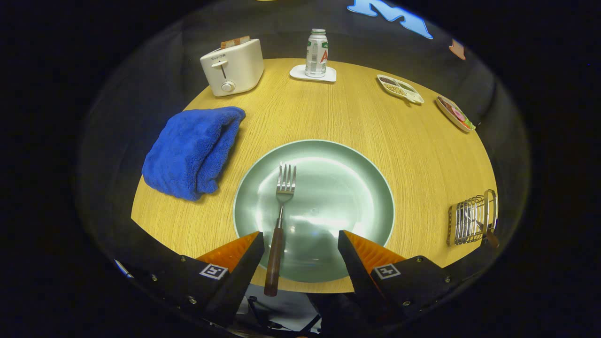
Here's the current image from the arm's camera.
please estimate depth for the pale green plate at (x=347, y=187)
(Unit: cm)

Approx. 20.6 centimetres.

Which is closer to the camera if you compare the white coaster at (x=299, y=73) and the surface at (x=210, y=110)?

The surface at (x=210, y=110).

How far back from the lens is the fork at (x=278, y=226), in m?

Approx. 0.172 metres.

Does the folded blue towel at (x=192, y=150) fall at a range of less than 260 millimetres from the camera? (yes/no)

Yes.

